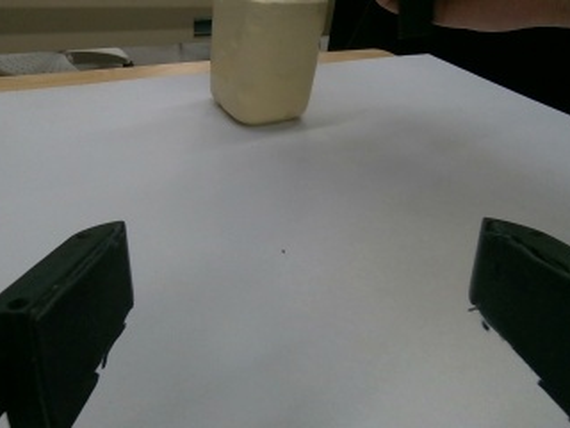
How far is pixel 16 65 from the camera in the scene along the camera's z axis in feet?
4.93

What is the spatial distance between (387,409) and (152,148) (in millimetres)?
252

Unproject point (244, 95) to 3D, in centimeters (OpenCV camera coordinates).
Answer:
(-3.6, -10.5, 34.0)

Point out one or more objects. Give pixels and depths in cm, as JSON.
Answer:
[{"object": "cream container", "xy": [268, 54], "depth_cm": 32.0}]

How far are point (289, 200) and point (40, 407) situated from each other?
237mm

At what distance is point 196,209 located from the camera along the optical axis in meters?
0.26

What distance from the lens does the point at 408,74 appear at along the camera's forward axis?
0.56 meters

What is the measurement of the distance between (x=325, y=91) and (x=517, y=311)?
41.6 centimetres

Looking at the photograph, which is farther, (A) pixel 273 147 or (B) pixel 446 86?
(B) pixel 446 86

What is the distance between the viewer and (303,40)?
33.1 cm

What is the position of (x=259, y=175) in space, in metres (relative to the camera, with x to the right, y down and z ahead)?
(-0.021, -0.030, 0.306)

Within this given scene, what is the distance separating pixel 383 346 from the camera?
202 mm

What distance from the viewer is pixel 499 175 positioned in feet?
1.19

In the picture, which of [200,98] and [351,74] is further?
[351,74]

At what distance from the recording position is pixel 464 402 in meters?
0.19

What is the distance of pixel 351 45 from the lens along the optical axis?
4.619 feet

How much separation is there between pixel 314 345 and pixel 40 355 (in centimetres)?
15.6
